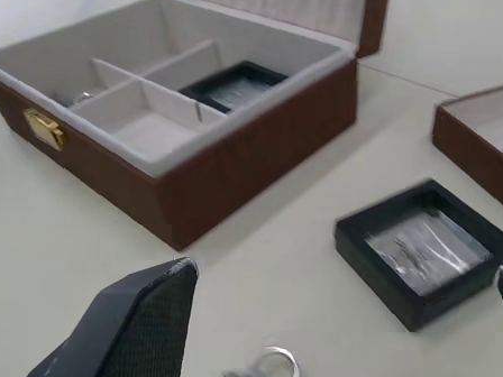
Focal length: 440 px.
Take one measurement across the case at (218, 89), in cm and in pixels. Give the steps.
Actual size ≈ 24.5 cm
Endpoints: (58, 162), (384, 14)
Apparent size = √((384 − 58)² + (162 − 14)²) = 358 px
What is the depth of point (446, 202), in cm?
24.4
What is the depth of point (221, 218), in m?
0.262
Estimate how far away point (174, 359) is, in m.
0.087
